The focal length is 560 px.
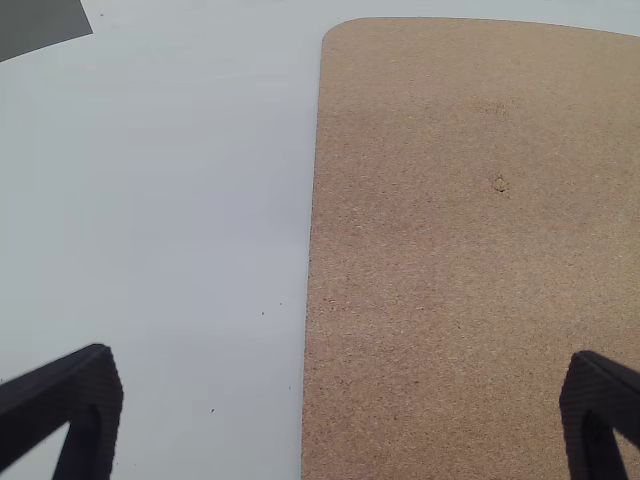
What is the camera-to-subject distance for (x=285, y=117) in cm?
38.9

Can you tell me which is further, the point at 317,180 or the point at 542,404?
the point at 317,180

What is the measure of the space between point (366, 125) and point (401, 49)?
0.091m

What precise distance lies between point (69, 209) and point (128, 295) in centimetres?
9.9

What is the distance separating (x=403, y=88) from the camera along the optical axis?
39.5cm

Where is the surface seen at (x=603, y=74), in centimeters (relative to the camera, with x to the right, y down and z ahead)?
(22.0, -14.9, 39.9)

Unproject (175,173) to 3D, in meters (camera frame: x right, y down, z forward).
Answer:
(-0.119, -0.054, 0.371)

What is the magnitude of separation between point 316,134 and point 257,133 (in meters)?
0.043

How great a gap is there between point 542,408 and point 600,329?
2.44 inches

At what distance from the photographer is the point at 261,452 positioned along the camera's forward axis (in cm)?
27.1

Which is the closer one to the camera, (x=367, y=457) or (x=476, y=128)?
(x=367, y=457)

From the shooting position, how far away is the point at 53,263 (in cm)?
34.0

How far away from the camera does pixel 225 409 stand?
28.4cm

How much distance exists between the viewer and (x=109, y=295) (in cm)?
32.5

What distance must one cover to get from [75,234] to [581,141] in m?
0.371

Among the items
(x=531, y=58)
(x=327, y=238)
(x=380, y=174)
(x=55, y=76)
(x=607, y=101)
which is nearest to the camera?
(x=327, y=238)

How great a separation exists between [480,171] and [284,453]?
0.215 meters

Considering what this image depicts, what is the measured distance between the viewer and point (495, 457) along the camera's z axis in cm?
25.9

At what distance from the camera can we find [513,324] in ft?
0.975

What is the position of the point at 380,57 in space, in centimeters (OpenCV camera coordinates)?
(2.8, -15.3, 41.6)

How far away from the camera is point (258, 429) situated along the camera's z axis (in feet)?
0.911

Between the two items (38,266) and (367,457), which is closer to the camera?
(367,457)

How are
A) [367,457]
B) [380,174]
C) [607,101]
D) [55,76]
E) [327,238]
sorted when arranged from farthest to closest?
[55,76], [607,101], [380,174], [327,238], [367,457]
